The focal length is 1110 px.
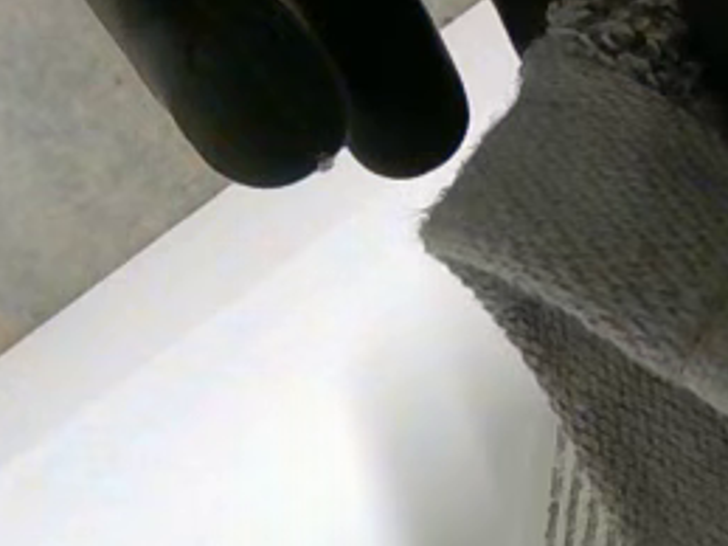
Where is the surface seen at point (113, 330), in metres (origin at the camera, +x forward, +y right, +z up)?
(0.452, -0.093, -0.021)

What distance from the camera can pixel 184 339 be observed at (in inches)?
15.11

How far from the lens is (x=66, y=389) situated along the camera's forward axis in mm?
429

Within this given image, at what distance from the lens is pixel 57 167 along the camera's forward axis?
0.53 meters

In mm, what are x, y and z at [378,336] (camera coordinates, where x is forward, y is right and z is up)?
(282, 4, -16)

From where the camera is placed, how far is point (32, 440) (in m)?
0.41

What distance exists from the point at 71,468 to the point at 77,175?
20.5 centimetres

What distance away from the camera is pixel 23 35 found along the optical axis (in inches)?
19.87

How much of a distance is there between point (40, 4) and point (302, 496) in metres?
0.33

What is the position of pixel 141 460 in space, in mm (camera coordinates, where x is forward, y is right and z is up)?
(321, -58, -50)

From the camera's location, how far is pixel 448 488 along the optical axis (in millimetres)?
205

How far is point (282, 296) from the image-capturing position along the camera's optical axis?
1.160 ft

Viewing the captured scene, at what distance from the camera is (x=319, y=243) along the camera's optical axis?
0.37m

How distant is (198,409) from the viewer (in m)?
0.32
